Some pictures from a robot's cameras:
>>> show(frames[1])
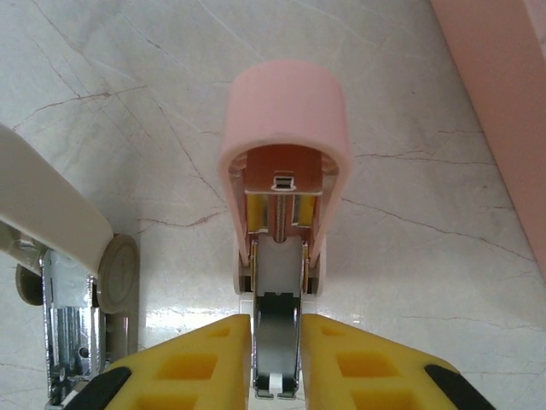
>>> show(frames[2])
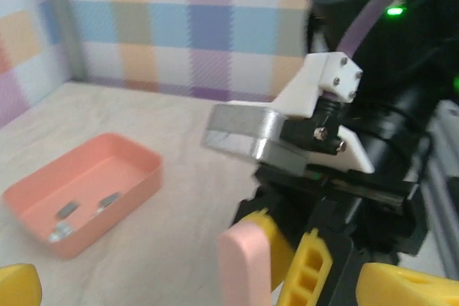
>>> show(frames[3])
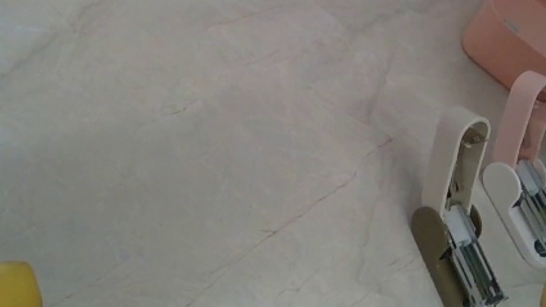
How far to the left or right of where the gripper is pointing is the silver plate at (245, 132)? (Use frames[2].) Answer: 2.1 cm right
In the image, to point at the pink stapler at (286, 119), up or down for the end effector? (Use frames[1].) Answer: Up
